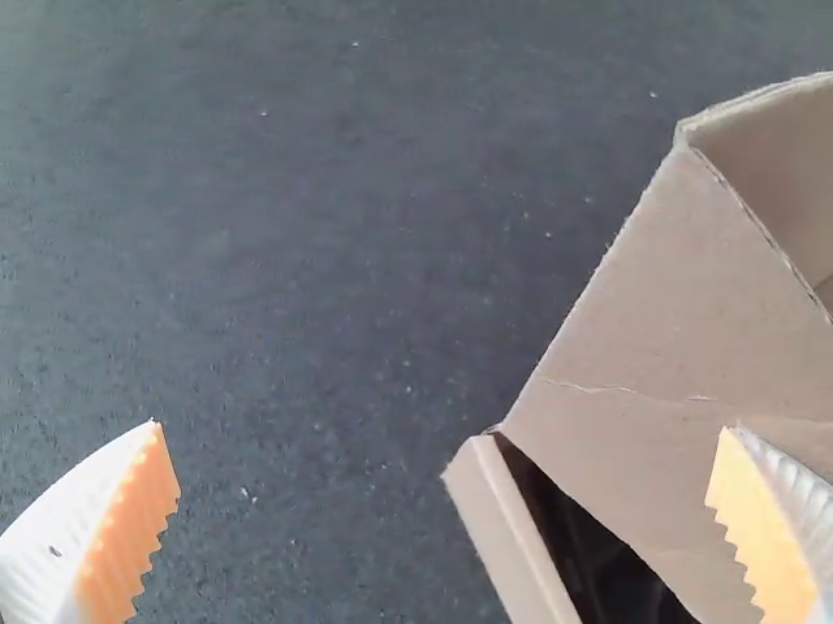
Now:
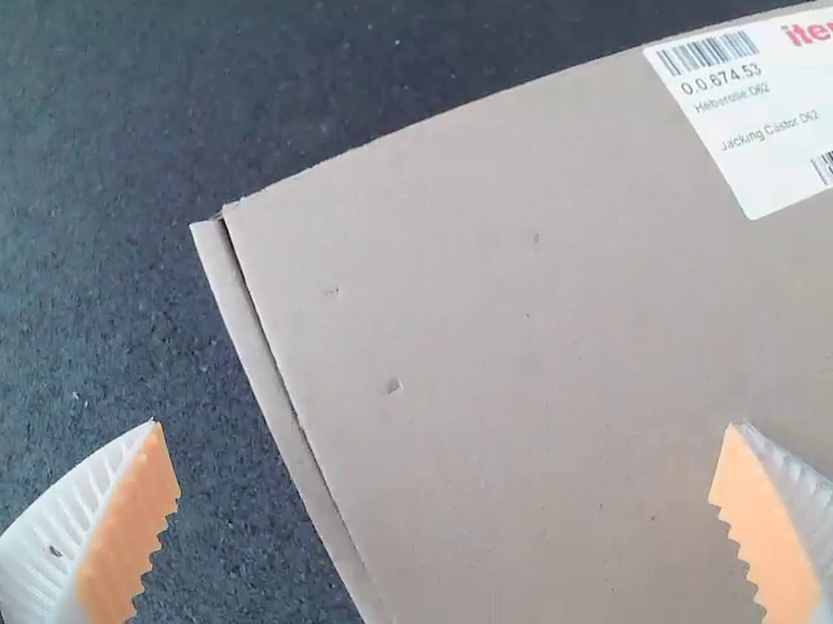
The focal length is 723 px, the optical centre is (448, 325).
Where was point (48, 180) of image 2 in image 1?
[223, 293]
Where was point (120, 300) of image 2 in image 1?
[297, 418]
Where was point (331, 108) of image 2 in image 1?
[492, 287]
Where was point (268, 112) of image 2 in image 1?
[439, 280]
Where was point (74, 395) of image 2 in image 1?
[243, 491]
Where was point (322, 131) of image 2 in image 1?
[484, 306]
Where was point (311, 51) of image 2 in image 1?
[476, 233]
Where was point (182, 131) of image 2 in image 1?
[361, 281]
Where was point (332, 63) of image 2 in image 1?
[494, 247]
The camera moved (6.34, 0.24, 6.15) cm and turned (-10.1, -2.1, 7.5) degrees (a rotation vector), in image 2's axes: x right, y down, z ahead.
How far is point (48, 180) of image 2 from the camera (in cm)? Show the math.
Same point in image 1: (223, 293)
Lens distortion: too large to triangulate
Estimated depth ≈ 22.8 cm
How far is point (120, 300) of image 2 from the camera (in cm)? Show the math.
Same point in image 1: (297, 418)
Lens distortion: too large to triangulate
Estimated depth ≈ 21.9 cm
